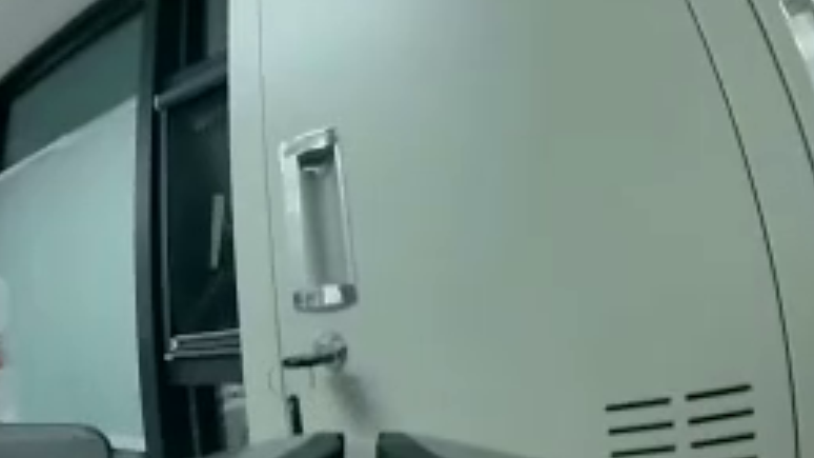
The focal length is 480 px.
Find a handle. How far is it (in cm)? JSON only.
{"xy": [310, 162], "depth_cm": 28.6}
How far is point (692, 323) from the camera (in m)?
0.179
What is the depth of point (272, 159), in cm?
30.0
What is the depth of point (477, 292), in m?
0.226
